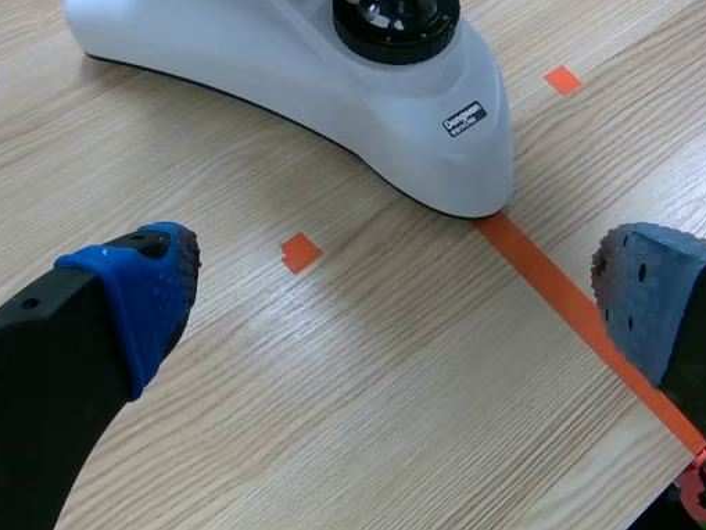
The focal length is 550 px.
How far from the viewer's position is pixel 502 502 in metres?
0.249

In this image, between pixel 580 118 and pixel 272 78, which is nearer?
pixel 272 78

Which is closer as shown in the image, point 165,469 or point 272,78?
point 165,469

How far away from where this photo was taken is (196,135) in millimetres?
333

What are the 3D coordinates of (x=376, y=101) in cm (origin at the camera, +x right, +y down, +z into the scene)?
(1.2, -8.1, 26.8)

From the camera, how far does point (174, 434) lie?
0.852 ft

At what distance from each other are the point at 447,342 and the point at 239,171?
0.509 feet

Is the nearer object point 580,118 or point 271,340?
point 271,340

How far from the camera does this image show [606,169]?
327 mm

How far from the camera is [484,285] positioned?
29.3cm

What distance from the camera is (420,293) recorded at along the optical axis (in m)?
0.291

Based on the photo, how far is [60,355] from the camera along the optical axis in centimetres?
7.9

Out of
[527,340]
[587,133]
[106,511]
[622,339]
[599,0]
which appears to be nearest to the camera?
[622,339]

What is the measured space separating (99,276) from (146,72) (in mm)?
309

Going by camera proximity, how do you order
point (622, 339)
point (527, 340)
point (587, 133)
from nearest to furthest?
1. point (622, 339)
2. point (527, 340)
3. point (587, 133)

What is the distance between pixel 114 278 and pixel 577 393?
0.242 metres

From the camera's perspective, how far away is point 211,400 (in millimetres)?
267

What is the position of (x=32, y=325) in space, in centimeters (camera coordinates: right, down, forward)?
(-4.4, 0.8, 7.4)

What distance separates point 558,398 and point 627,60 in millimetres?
242

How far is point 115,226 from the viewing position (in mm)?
306

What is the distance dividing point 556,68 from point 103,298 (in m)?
0.352

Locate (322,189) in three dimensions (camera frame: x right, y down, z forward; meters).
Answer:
(-0.018, -0.044, 0.318)

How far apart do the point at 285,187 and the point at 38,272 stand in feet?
0.466
